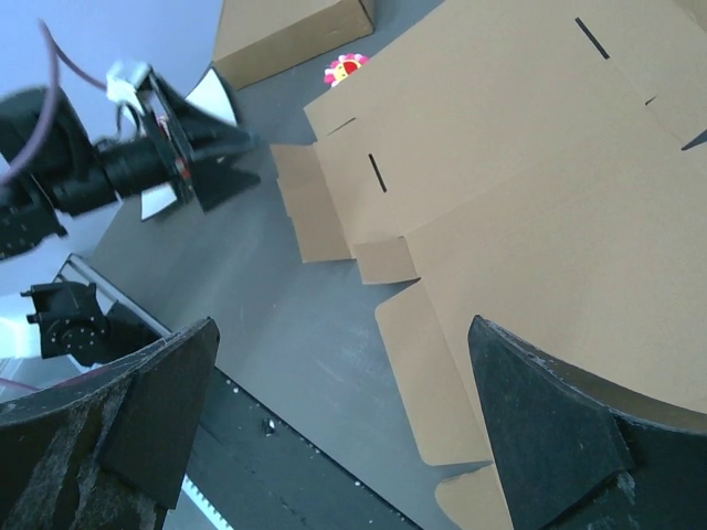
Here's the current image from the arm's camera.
Looking at this photo, what's the depth of the surface at 302,101?
Answer: 64.5 centimeters or so.
Guess how far the surface at 29,373 is from the lens.
Answer: 72.3 centimeters or so.
distance from camera to the surface at 475,220?
Answer: Maybe 44.8 centimeters.
In three-dimensional space, how far apart are the surface at 29,373 and the surface at 475,220?
Answer: Looks like 76.3 centimeters.
What's the as-the-crow-flies distance from the surface at 400,470 to the surface at 302,101?
Answer: Close to 51.7 centimeters.
